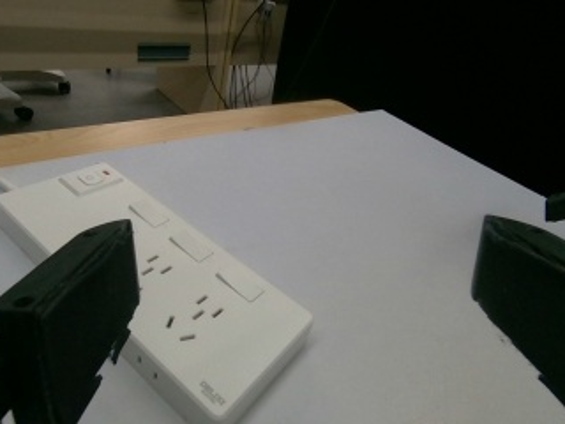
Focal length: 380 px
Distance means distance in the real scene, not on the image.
1. Please determine how far apart the spot at [306, 299] and the spot at [170, 87] are.
194.7 cm
2. Please determine how far apart the spot at [126, 59] and the spot at [189, 140] are.
114.9 cm
3. Please determine how far apart the spot at [311, 292] and the spot at [366, 310] are.
4.1 cm
4. Tell me which of the spot at [149, 45] and the spot at [306, 299] sits nearer to the lens.
The spot at [306, 299]
5. Please tell me whether the spot at [170, 87] or the spot at [189, 140] is farther from the camera.
The spot at [170, 87]
6. Let me know whether the spot at [311, 292] is farther from the camera than 40 cm. Yes or no?
No
7. How far into the scene is the spot at [366, 310], counting from the camera?
28.1 cm
8. How far into the scene is the spot at [126, 59], counting from the camera?
136.2 cm
